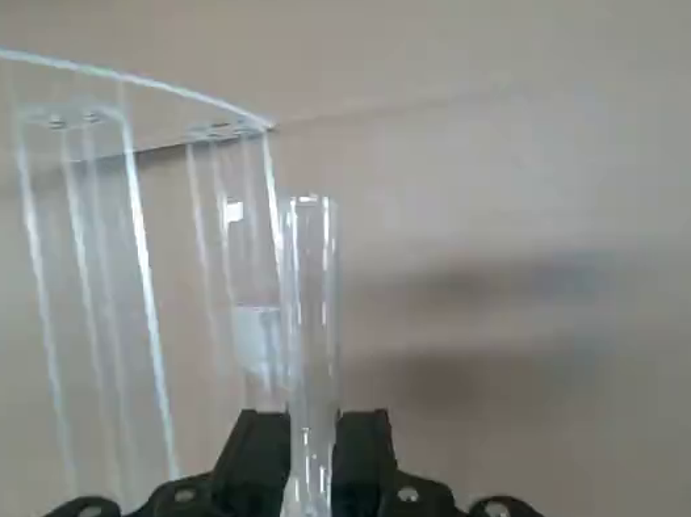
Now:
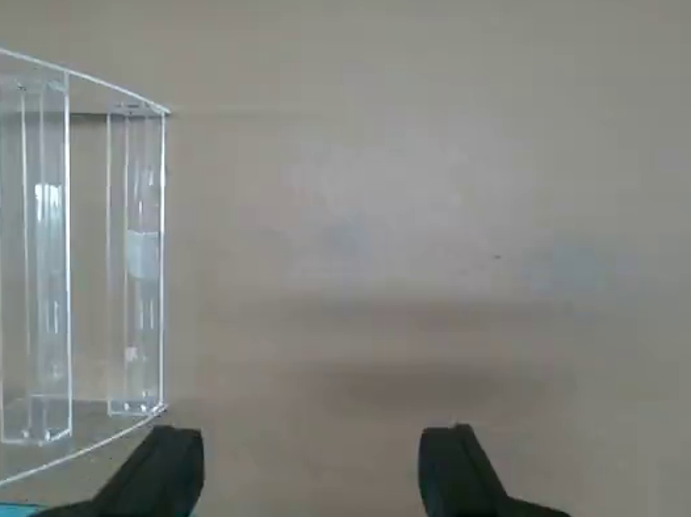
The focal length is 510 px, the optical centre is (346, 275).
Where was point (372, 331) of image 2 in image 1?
[639, 416]
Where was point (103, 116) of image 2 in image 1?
[180, 147]
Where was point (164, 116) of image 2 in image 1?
[266, 132]
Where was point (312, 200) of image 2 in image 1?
[512, 221]
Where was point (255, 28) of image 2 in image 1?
out of view
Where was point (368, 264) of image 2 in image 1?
[620, 311]
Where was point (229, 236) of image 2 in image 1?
[387, 295]
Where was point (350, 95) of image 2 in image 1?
[554, 43]
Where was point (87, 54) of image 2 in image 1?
[147, 63]
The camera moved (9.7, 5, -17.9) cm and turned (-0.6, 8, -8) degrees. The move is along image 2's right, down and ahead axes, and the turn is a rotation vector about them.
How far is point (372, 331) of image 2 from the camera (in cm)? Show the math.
Match in image 1: (639, 416)
Lens distortion: small
With the camera's turn undone = (639, 416) rotated by (0.6, -8, 8) degrees = (530, 434)
Shift in x = 530 - 372 = 158 px
Pixels from centre = 530 - 346 = 184 px
Depth = (focal length × move right - pixels from centre × move ahead) / shift = (510 × 9.7 - 184 × (-17.9)) / 158 = (4947 - (-3293.6)) / 158 = 8240.6 / 158 = 52.2 cm
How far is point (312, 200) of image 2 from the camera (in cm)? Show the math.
Match in image 1: (512, 221)
Lens distortion: small
With the camera's turn undone = (512, 221) rotated by (0.6, -8, 8) degrees = (442, 236)
Shift in x = 442 - 312 = 130 px
Pixels from centre = 442 - 346 = 96 px
Depth = (focal length × move right - pixels from centre × move ahead) / shift = (510 × 9.7 - 96 × (-17.9)) / 130 = (4947 - (-1718.4)) / 130 = 6665.4 / 130 = 51.3 cm
